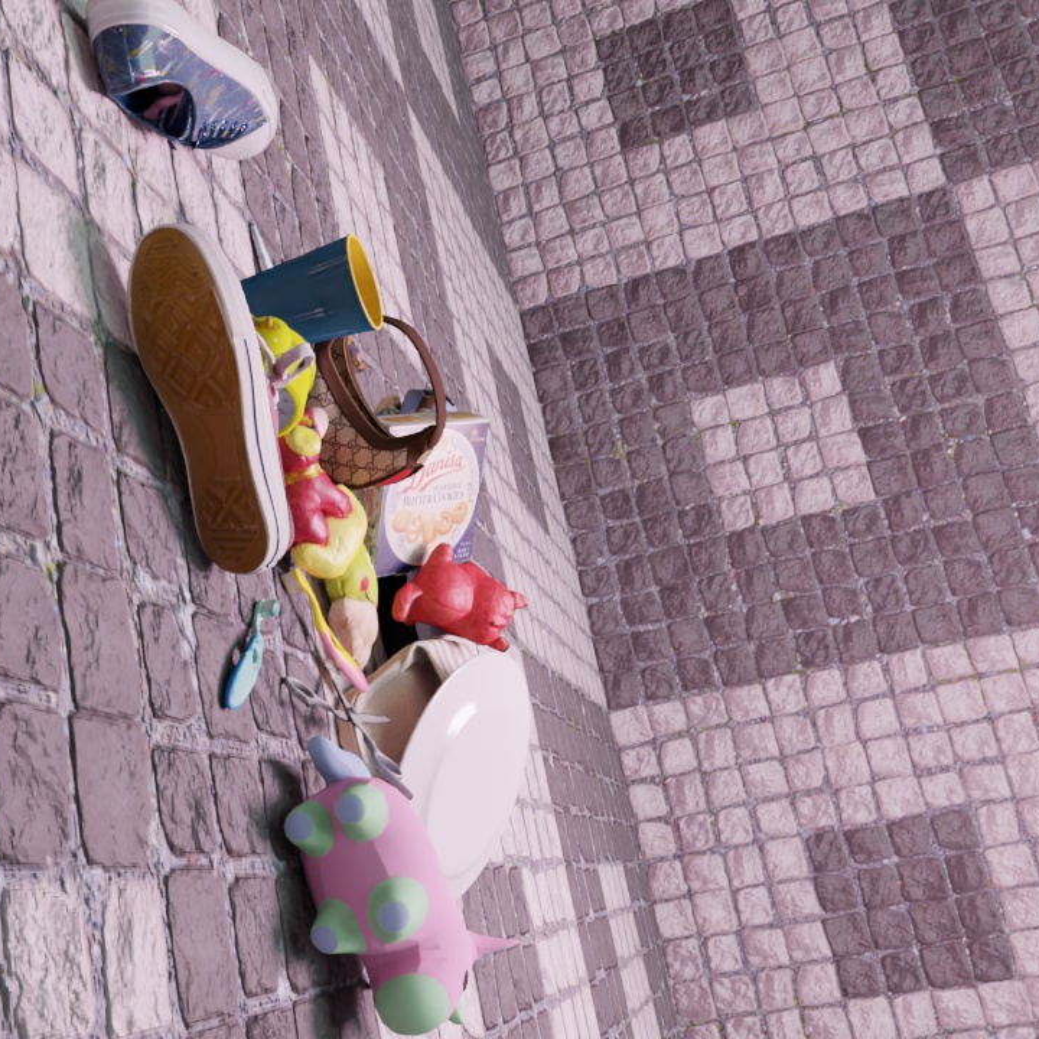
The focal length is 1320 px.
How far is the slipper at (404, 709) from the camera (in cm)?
119.5
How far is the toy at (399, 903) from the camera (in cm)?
94.9
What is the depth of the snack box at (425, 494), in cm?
124.4
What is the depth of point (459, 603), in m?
1.180
